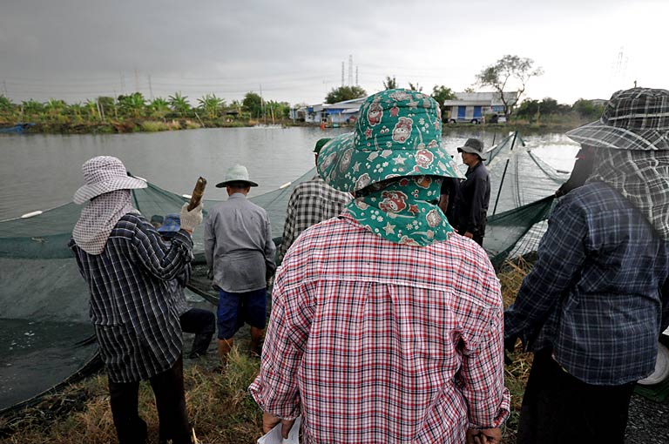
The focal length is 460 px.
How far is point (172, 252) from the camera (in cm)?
201.4
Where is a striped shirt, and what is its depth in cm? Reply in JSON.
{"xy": [134, 299], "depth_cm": 196.4}
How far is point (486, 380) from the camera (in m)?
1.312
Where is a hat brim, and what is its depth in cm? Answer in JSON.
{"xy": [397, 160], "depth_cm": 117.7}
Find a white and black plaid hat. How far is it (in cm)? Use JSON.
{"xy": [104, 178], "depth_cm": 190.8}
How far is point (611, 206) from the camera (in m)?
1.532
